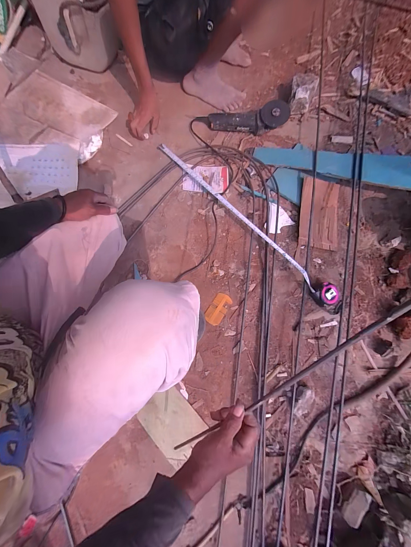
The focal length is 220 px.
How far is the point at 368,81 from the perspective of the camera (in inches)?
33.88

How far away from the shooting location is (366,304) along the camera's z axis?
2.304ft

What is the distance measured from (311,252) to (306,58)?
0.846 metres

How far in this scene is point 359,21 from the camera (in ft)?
3.098

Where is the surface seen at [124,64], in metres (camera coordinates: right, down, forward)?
(-0.341, -0.875, 0.880)

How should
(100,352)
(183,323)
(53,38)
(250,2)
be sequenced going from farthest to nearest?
(53,38) > (250,2) > (183,323) > (100,352)

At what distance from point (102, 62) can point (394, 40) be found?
1.188 m

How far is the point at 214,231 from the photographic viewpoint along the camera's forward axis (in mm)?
759

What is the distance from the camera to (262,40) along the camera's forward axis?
3.211 feet

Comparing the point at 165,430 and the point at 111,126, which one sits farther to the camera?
the point at 111,126

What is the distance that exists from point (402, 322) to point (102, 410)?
0.779 meters

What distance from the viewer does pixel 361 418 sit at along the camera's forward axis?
2.082ft

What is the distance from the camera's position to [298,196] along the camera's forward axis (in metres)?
0.774

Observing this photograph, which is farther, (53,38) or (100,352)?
(53,38)

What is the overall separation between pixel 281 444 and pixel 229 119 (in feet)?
3.472

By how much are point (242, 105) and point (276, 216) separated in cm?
49.1

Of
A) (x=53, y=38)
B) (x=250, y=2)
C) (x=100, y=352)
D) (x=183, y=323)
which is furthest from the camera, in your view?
(x=53, y=38)

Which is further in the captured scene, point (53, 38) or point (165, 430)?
point (53, 38)

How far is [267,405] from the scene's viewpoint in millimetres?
634

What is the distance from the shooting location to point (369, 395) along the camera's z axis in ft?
2.072

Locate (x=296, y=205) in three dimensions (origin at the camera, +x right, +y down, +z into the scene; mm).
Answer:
(319, -244, 776)

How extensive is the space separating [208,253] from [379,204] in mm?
622

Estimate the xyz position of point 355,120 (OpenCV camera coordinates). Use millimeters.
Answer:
(573, -591, 848)
